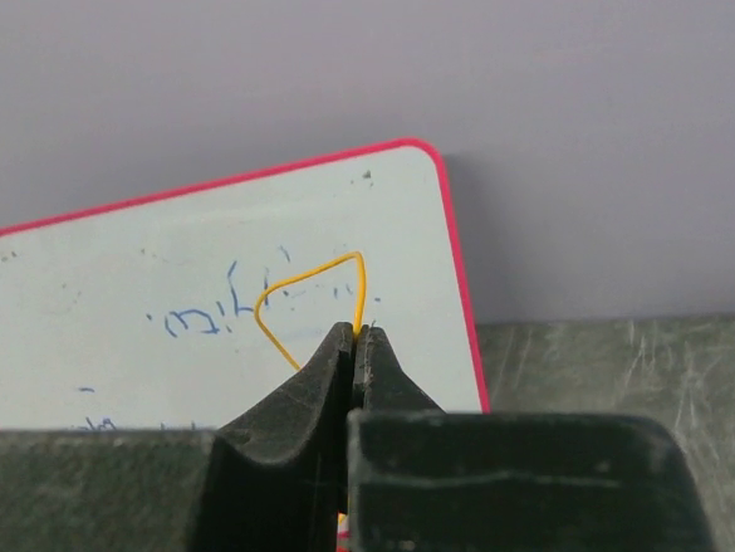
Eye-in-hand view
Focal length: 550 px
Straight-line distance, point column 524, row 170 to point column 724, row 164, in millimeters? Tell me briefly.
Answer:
About 146mm apart.
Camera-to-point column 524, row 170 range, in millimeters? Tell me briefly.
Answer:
Point column 524, row 170 sits about 425mm away.
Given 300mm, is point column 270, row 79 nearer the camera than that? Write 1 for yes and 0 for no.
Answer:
0
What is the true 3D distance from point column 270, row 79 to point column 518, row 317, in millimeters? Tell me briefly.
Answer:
Roughly 340mm in a straight line.
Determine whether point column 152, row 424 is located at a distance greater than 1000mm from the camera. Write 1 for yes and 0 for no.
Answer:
0
